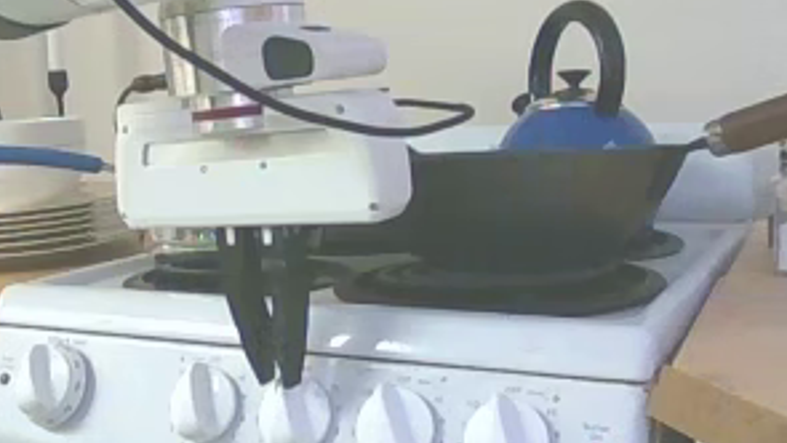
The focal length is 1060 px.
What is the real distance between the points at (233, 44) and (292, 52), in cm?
3.6
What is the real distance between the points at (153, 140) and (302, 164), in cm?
11.5
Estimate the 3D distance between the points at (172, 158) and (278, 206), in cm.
8.6
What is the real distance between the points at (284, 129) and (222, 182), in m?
0.055
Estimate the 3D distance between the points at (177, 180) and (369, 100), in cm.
14.2
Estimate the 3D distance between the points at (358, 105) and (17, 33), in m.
0.198
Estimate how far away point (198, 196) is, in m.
0.639
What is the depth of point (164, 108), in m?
0.647
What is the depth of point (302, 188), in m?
0.595
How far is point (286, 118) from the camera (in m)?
0.591
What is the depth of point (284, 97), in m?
0.580
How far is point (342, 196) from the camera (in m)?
0.580
